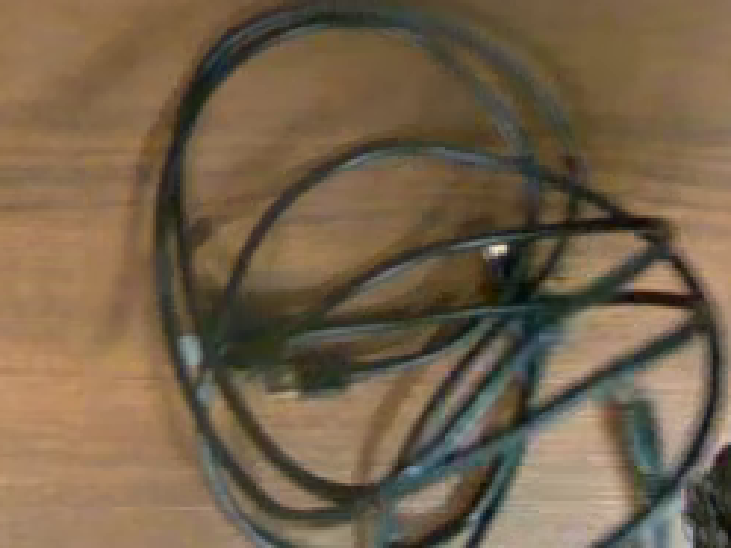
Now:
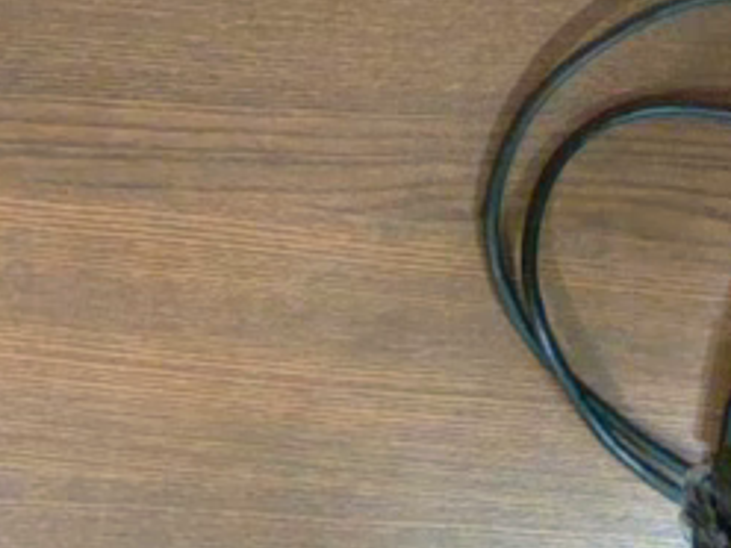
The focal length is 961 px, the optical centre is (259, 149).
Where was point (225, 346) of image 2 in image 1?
[108, 351]
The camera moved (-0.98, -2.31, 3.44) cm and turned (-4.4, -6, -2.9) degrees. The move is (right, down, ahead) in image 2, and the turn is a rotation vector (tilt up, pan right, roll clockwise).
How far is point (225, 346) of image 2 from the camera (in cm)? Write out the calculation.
In image 1: (108, 351)
Lens distortion: small
Corrected for the turn = (108, 351) rotated by (4.4, 6, 2.9) degrees = (203, 268)
Parallax in y = 268 − 346 = -78 px
Pixels from centre = 268 − 149 = 119 px
Depth = (focal length × move down − pixels from centre × move ahead) ÷ parallax = (961 × (-2.31) − 119 × 3.44) ÷ (-78) = (-2219.91 − 409.36) ÷ (-78) = -2629.27 ÷ (-78) = 33.7 cm
